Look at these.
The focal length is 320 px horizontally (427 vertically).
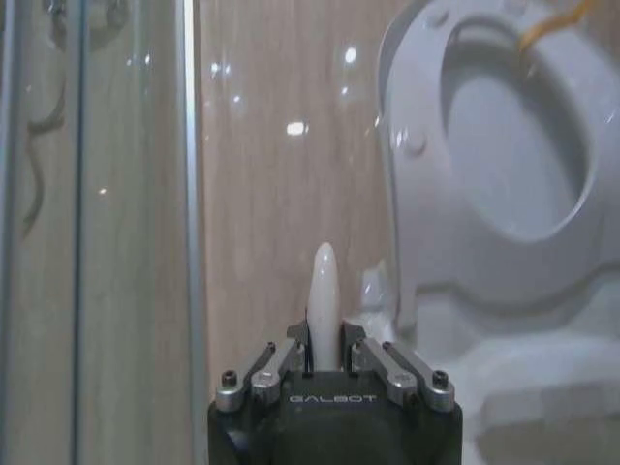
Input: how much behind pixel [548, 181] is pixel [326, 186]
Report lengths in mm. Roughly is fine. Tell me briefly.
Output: Looks like 314 mm.
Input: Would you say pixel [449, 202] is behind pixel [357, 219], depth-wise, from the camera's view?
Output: nope
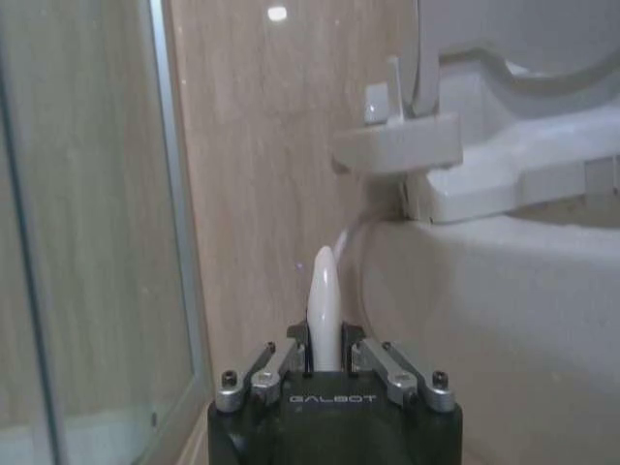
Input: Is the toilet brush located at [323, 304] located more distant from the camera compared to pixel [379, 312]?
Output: nope
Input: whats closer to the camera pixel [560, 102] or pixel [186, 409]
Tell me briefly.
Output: Should be pixel [560, 102].
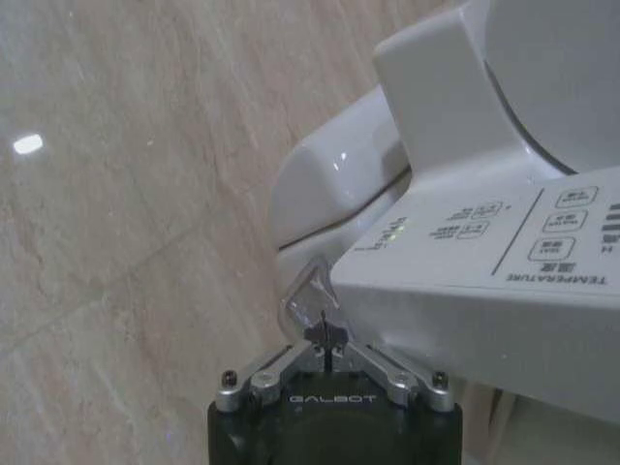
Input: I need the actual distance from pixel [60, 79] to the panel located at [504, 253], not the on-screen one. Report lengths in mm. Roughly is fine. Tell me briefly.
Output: ~392 mm
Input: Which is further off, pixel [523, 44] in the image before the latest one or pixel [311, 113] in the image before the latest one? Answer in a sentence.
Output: Pixel [311, 113] in the image before the latest one lies farther out.
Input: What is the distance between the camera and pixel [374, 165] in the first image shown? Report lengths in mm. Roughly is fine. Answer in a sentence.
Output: The camera is 833 mm from pixel [374, 165] in the first image shown.
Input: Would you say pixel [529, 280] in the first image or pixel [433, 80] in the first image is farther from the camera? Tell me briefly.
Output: Pixel [433, 80] in the first image, I'd say.
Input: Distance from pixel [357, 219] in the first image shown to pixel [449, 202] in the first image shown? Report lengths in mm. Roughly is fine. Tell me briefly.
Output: Roughly 378 mm.
